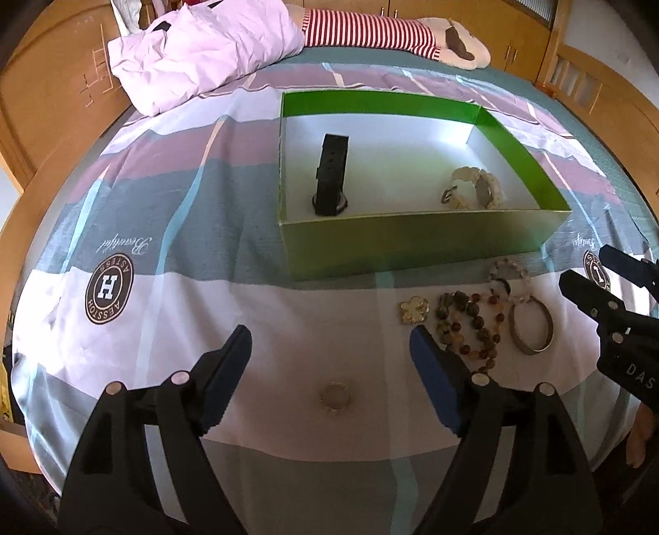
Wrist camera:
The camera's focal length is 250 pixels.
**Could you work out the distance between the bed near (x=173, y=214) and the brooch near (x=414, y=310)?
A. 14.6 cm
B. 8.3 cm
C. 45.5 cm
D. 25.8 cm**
D.

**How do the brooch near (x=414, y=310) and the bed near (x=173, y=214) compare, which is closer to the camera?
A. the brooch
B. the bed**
A.

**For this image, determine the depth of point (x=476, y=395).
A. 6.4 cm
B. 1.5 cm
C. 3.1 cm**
A.

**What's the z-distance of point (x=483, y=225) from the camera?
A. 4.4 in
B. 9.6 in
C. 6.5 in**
C.

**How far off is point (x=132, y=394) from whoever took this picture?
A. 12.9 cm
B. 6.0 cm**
B.

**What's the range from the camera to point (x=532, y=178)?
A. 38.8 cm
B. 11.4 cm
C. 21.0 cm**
C.

